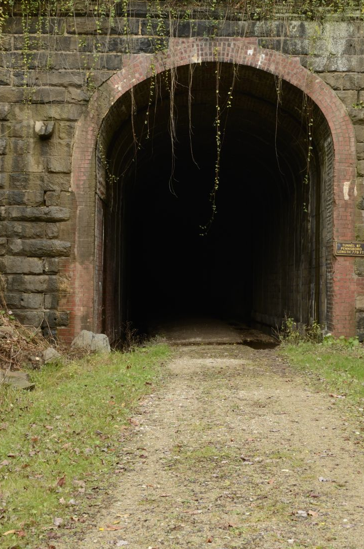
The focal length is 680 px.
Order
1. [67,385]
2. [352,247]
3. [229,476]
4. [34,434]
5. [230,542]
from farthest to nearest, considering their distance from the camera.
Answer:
[352,247] → [67,385] → [34,434] → [229,476] → [230,542]

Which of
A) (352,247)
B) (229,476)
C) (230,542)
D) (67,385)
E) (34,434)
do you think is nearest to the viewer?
(230,542)

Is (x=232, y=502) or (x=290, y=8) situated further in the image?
(x=290, y=8)

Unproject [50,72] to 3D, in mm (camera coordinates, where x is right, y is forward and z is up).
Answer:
(-2140, 11038, 3292)

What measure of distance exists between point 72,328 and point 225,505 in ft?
20.9

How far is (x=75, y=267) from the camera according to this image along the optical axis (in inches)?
434

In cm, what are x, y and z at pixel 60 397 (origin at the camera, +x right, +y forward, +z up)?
(-138, 801, -140)

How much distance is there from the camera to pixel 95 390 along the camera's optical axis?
8378 millimetres

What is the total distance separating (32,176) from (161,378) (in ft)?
12.9

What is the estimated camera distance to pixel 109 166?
495 inches

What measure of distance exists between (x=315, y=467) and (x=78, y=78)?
25.1ft

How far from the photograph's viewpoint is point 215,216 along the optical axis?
988 inches

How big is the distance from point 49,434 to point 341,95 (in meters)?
7.43

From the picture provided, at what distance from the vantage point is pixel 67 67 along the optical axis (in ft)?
36.2

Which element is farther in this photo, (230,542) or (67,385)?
(67,385)

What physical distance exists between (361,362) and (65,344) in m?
4.54

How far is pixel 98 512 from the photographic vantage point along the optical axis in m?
5.01

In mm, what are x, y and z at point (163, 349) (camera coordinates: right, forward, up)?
(-346, 12801, -1375)

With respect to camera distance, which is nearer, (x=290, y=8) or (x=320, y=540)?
(x=320, y=540)

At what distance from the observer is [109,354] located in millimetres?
10786

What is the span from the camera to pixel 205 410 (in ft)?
25.4

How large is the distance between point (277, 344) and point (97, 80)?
289 inches

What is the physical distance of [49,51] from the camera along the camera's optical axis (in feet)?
36.1
